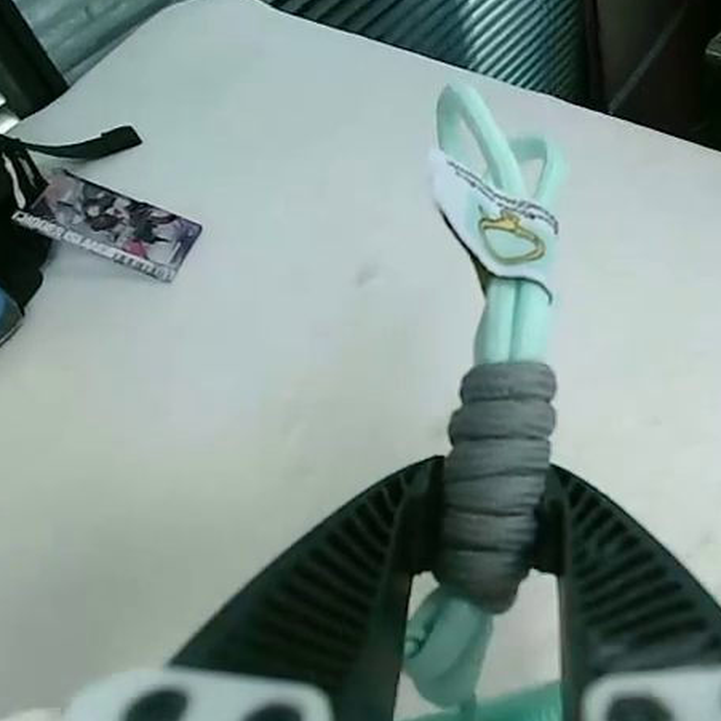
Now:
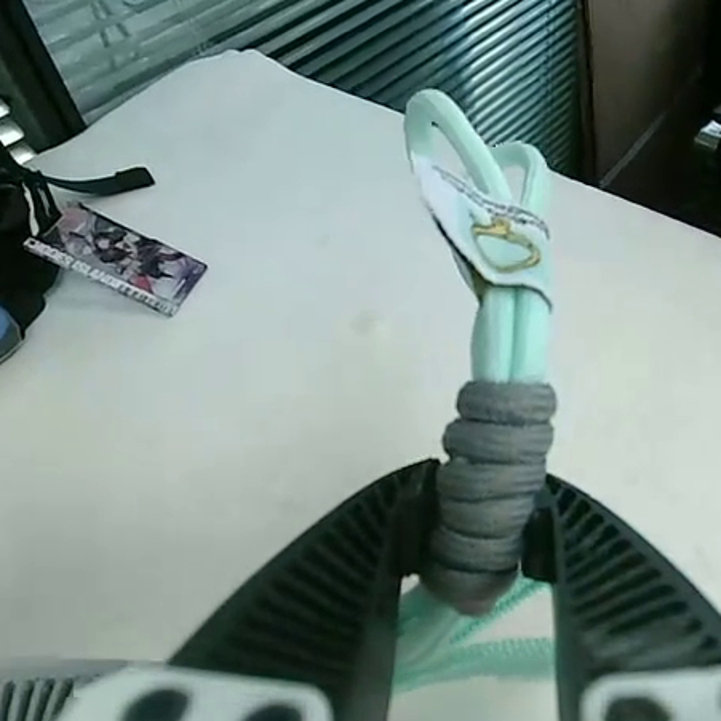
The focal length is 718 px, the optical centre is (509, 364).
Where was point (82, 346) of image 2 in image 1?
[82, 318]
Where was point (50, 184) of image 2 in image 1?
[32, 152]
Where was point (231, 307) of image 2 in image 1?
[229, 269]
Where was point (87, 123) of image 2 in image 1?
[68, 83]
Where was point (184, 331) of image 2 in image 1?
[183, 297]
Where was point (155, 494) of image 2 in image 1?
[169, 466]
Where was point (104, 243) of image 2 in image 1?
[94, 211]
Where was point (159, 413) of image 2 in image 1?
[165, 383]
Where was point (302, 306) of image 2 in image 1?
[302, 263]
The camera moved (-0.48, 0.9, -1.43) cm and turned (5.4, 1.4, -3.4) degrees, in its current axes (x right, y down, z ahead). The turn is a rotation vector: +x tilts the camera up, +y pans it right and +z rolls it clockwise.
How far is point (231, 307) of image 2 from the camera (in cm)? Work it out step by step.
Match in image 1: (229, 269)
Lens distortion: small
Without the rotation = (229, 269) rotated by (-5.4, -1.4, 3.4) degrees = (215, 320)
Shift in x = 215 - 231 = -16 px
Pixels from centre = 215 - 509 = -294 px
Depth = (focal length · move right - pixels from centre · move ahead) / shift = (718 · (-0.48) - (-294) · (-1.43)) / (-16) = (-344.64 - 420.42) / (-16) = -765.06 / (-16) = 47.8 cm
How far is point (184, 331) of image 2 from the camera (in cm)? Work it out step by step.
Match in image 1: (183, 297)
Lens distortion: small
Without the rotation = (183, 297) rotated by (-5.4, -1.4, 3.4) degrees = (166, 345)
Shift in x = 166 - 184 = -18 px
Pixels from centre = 166 - 509 = -343 px
Depth = (focal length · move right - pixels from centre · move ahead) / shift = (718 · (-0.48) - (-343) · (-1.43)) / (-18) = (-344.64 - 490.49) / (-18) = -835.13 / (-18) = 46.4 cm
